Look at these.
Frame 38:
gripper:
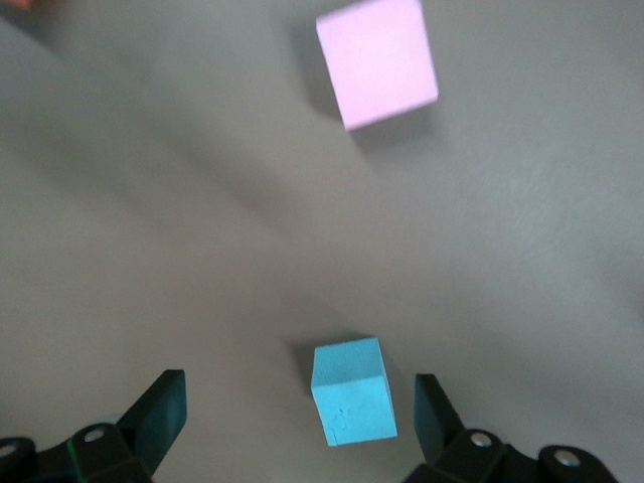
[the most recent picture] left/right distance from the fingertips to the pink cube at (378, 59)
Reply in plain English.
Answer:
Estimate: 0.042 m to the right.
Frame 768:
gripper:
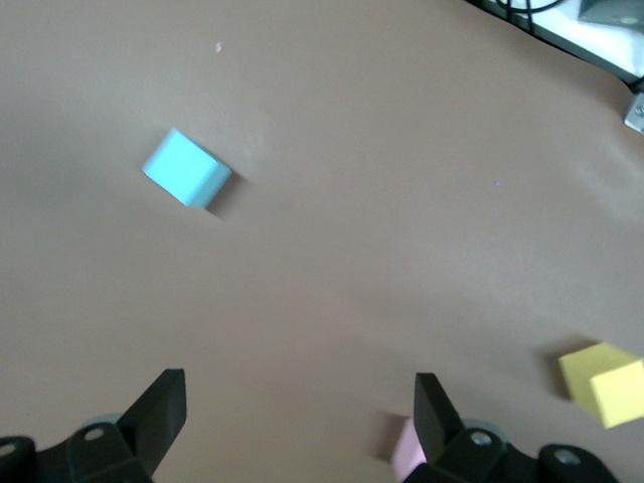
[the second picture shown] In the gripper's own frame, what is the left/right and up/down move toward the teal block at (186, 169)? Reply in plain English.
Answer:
Correction is 0.140 m to the left and 0.122 m up.
